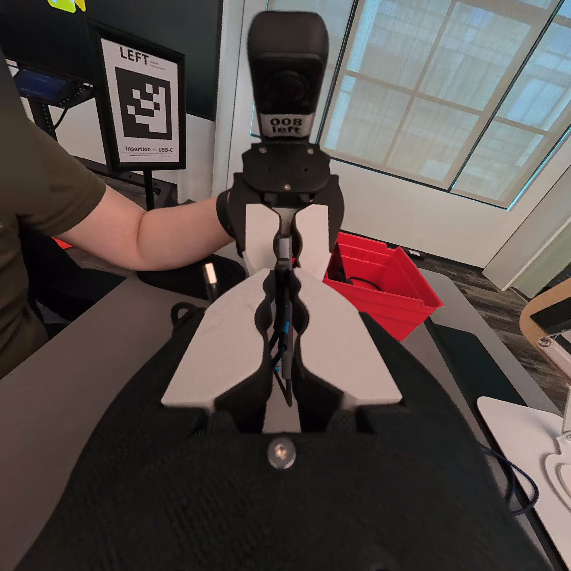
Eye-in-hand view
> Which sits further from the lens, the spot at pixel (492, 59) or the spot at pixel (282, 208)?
I'd go with the spot at pixel (492, 59).
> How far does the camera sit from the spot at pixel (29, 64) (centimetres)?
Somewhere near 114.3 centimetres.
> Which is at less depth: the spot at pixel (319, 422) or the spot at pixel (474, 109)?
I'd say the spot at pixel (319, 422).
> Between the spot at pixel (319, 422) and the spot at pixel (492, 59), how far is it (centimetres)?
Approximately 331.1 centimetres.
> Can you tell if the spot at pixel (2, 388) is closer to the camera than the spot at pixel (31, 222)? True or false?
true
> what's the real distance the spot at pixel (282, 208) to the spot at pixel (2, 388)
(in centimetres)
Roughly 33.3 centimetres.
